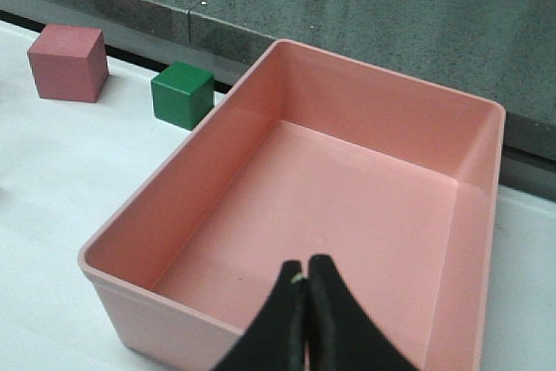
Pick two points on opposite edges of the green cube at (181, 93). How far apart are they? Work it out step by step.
True size ≈ 6.6 cm
Edge pixels: (172, 124), (191, 66)
Apparent size = √((191 - 172)² + (124 - 66)²) = 61 px
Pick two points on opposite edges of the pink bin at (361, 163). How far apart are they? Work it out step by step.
True size ≈ 25.2 cm
Edge pixels: (132, 196), (491, 234)
Apparent size = √((491 - 132)² + (234 - 196)²) = 361 px
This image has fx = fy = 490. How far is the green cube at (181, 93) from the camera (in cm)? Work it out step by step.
Depth = focal length × true size / apparent size = 490 × 6.6 / 61 = 53.0 cm
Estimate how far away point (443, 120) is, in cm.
49.5
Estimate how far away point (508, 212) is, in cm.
51.0
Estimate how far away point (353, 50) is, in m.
0.526
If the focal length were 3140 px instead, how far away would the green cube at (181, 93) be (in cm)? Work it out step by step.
Depth = focal length × true size / apparent size = 3140 × 6.6 / 61 = 339.7 cm
